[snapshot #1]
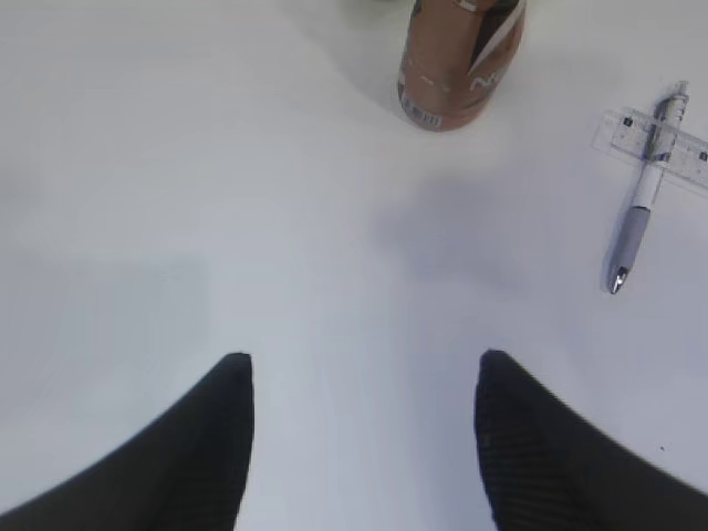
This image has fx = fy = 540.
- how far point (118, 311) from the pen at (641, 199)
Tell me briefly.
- Around 31.7 centimetres, point to point.
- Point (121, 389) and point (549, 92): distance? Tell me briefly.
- Estimated: 31.8 centimetres.
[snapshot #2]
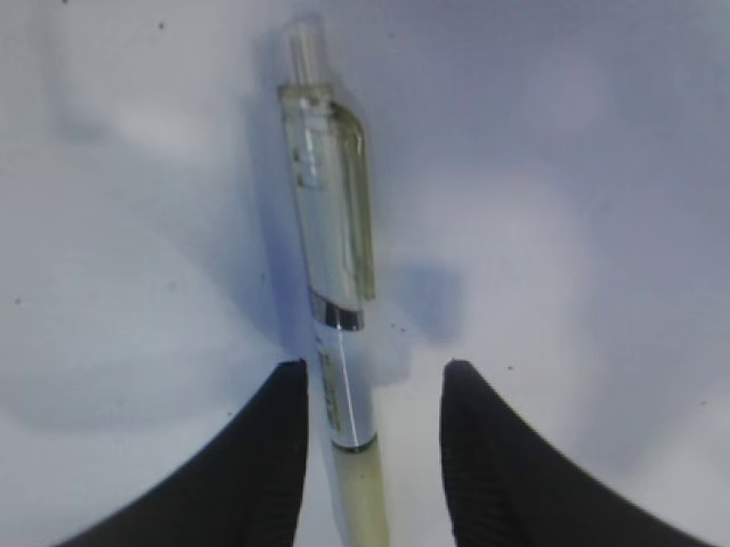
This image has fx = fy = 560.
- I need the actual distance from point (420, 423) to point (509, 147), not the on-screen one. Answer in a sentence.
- It comes to 7.4 centimetres.
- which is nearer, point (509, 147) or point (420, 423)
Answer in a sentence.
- Point (509, 147) is closest.
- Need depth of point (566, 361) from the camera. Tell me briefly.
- Roughly 14.3 centimetres from the viewpoint.
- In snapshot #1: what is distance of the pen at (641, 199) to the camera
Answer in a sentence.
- That's 33.2 centimetres.
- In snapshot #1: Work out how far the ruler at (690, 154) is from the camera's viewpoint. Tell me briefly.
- Maybe 34.6 centimetres.
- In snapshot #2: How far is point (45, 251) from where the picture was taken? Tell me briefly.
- Depth: 12.2 centimetres.
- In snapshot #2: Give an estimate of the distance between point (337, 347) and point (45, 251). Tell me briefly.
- Around 6.6 centimetres.
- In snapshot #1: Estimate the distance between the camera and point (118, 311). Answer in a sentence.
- The camera is 31.8 centimetres from point (118, 311).
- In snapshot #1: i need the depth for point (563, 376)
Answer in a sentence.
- The camera is 31.6 centimetres from point (563, 376).
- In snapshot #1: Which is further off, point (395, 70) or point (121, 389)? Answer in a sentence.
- Point (395, 70) is more distant.
